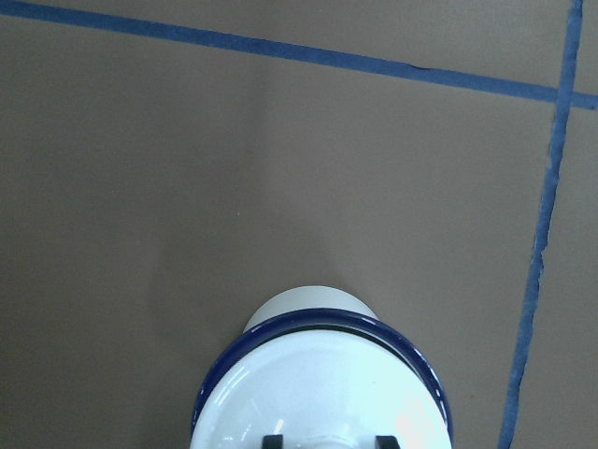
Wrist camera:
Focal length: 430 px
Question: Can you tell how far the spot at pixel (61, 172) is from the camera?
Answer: 27.9 cm

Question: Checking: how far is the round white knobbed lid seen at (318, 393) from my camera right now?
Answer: 15.5 cm

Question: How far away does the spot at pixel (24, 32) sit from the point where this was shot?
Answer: 27.7 cm

